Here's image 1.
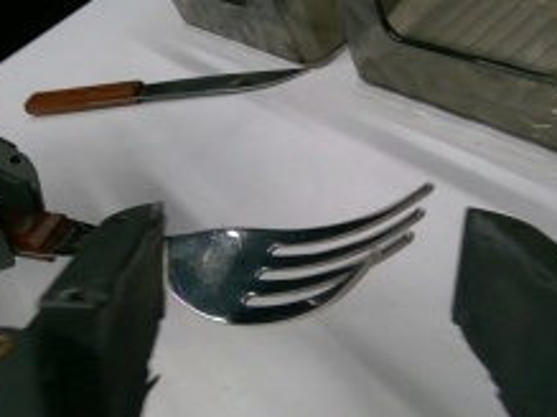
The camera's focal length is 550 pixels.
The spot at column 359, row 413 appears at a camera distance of 157 millimeters.
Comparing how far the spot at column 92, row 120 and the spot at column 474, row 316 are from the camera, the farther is the spot at column 92, row 120.
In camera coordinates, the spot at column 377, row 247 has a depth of 192 millimeters.
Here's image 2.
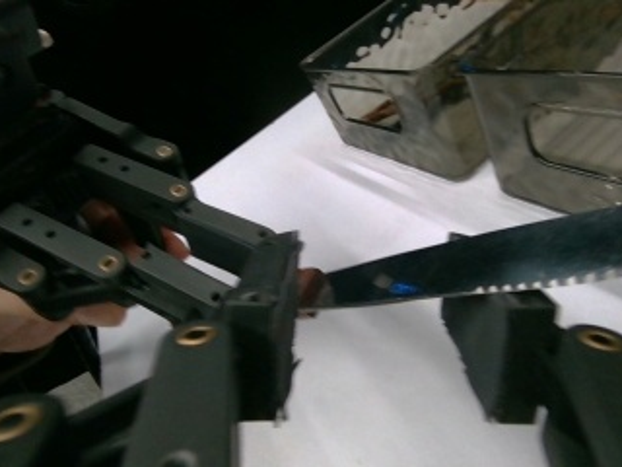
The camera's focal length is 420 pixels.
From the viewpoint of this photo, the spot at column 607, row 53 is 239 millimeters away.
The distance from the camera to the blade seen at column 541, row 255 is 61 millimeters.
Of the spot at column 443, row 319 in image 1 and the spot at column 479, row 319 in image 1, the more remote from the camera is the spot at column 443, row 319 in image 1.
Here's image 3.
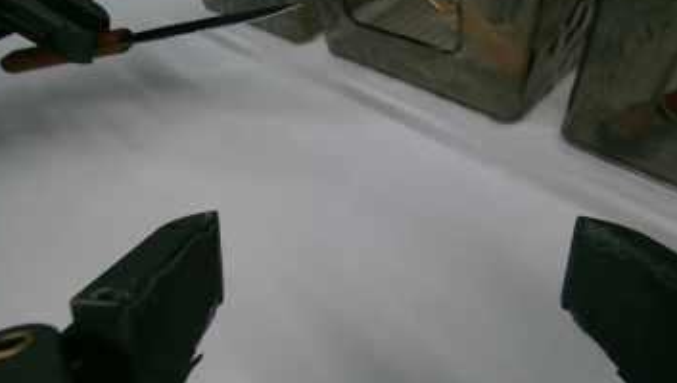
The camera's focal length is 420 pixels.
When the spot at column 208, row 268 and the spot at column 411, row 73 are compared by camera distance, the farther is the spot at column 411, row 73.
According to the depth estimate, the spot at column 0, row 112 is 343 millimeters from the camera.
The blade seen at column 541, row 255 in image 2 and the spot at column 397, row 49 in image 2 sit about 356 millimeters from each other.
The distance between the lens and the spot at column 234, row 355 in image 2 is 74 millimeters.
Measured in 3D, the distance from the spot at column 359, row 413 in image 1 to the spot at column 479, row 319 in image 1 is 75 millimeters.
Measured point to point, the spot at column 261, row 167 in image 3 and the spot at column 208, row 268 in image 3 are 152 millimeters apart.
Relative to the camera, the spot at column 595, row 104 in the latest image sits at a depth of 176 millimeters.
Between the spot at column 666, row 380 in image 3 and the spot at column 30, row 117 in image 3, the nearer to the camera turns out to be the spot at column 666, row 380 in image 3.
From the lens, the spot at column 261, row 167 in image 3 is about 233 millimeters away.
